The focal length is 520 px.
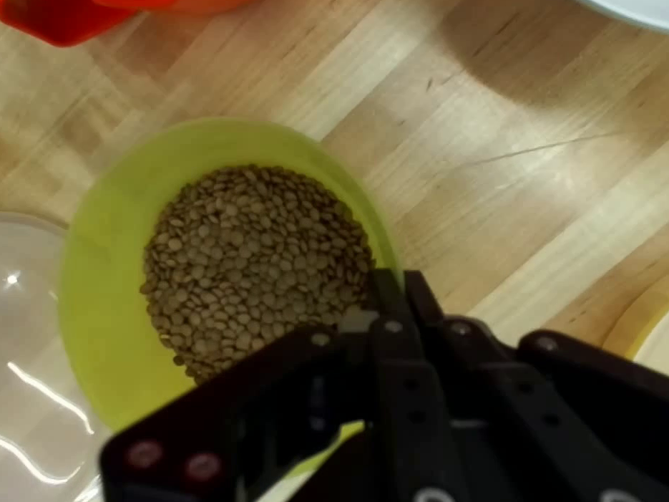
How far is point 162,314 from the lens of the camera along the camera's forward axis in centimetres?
20.7

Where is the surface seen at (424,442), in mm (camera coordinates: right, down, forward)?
(14, 30, 82)

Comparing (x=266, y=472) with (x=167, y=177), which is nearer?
(x=266, y=472)

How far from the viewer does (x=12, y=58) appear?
0.264m

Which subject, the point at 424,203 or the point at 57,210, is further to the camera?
the point at 57,210

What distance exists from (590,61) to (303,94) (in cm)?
12.6

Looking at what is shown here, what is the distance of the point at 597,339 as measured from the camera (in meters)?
0.245

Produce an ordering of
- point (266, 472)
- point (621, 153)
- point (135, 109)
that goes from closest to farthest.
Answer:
point (266, 472), point (621, 153), point (135, 109)

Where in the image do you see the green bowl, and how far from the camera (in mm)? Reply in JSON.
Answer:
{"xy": [106, 288], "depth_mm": 196}

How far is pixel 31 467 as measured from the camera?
0.896ft

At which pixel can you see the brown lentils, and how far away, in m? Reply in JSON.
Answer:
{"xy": [259, 260], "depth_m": 0.202}

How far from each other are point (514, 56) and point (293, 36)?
10.0 centimetres

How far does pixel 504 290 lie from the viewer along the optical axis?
24.7cm

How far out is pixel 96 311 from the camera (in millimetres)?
192

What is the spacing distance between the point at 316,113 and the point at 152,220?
0.304 ft

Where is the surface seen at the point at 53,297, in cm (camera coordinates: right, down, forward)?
(-15.0, 2.5, 27.3)

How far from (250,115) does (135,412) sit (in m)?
0.143

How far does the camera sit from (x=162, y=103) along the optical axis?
257 millimetres

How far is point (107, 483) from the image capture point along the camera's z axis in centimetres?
7.6
